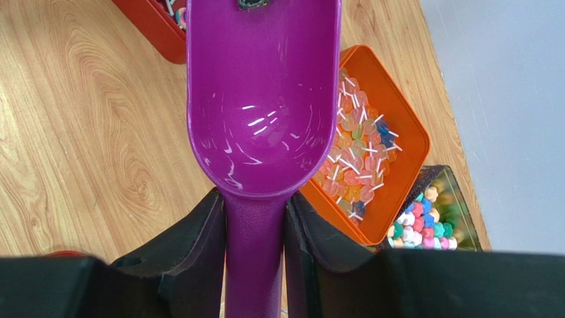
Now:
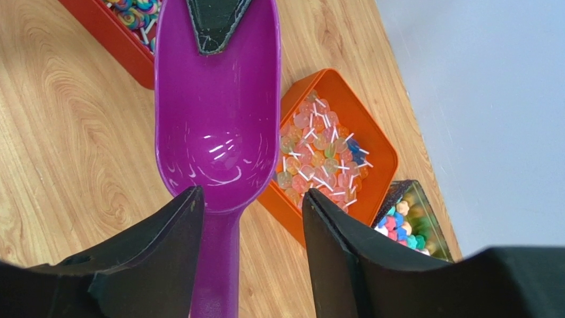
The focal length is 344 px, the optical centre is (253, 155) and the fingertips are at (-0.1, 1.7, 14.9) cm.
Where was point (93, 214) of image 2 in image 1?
[116, 190]
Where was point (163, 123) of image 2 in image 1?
[196, 91]
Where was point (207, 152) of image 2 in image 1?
[246, 126]
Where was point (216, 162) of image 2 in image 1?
[257, 138]
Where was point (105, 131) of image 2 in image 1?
[129, 106]
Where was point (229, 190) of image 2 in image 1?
[272, 171]
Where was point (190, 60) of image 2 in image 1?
[228, 15]
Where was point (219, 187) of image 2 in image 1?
[261, 167]
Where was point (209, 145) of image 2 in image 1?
[248, 118]
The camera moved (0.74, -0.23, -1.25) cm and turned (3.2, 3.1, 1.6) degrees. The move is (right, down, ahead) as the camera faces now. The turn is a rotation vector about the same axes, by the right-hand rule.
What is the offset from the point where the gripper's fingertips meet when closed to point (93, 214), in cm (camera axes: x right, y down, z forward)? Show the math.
Same point in image 1: (116, 190)
Lens distortion: small
Corrected for the turn = (116, 190) rotated by (-3.2, -3.1, -1.6) degrees = (94, 215)
Disparity in x = 94 - 93 = 1 px, too small to triangulate
Depth: about 32.1 cm
Right of the camera = (x - centre x) * depth / focal length = (93 - 253) * 32.1 / 344 = -14.9 cm
Down from the camera = (y - centre y) * depth / focal length = (214 - 155) * 32.1 / 344 = 5.5 cm
Offset = (right, down, depth) - fingertips = (-14.9, 5.5, 32.1) - (-0.1, 1.7, 14.9) = (-14.8, 3.8, 17.2) cm
Would the fingertips close on that exact spot? no
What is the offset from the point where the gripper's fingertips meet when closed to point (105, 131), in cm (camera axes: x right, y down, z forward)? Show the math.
Same point in image 1: (129, 106)
Lens distortion: small
Corrected for the turn = (129, 106) rotated by (-3.2, -3.1, -1.6) degrees = (107, 128)
Disparity in y = 128 - 131 = -3 px, too small to triangulate
Depth: about 33.6 cm
Right of the camera = (x - centre x) * depth / focal length = (105 - 253) * 33.6 / 344 = -14.5 cm
Down from the camera = (y - centre y) * depth / focal length = (131 - 155) * 33.6 / 344 = -2.3 cm
Offset = (right, down, depth) - fingertips = (-14.5, -2.3, 33.6) - (-0.1, 1.7, 14.9) = (-14.4, -4.0, 18.7) cm
Would the fingertips close on that exact spot? no
